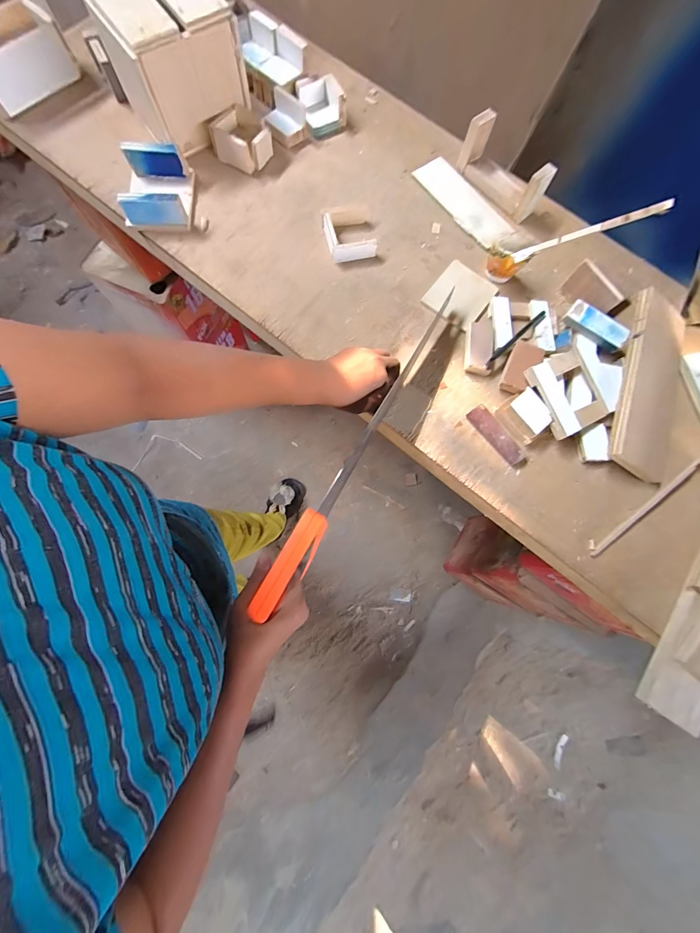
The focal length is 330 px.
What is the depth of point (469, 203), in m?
0.571
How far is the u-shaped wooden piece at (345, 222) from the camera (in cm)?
53.1
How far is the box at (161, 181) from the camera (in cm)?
51.8
